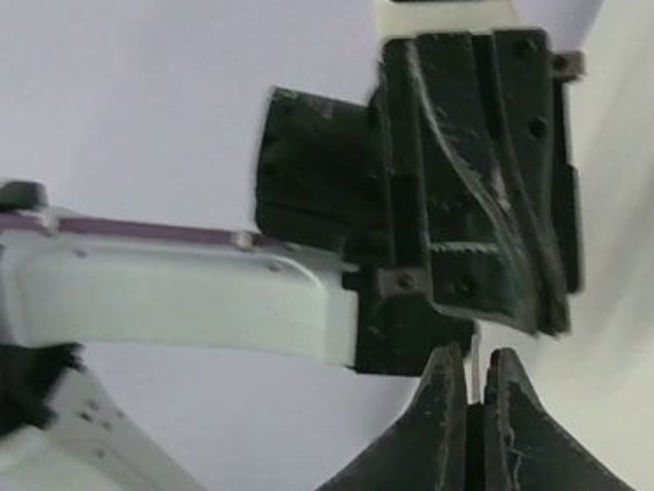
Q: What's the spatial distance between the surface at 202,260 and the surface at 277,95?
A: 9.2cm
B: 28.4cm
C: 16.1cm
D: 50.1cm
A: A
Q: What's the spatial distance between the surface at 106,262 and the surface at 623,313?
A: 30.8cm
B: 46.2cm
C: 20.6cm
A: A
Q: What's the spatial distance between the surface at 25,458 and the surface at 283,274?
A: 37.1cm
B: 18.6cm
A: B
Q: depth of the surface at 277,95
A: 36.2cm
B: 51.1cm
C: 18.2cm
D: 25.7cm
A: A
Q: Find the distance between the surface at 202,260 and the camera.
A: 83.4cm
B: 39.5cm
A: B
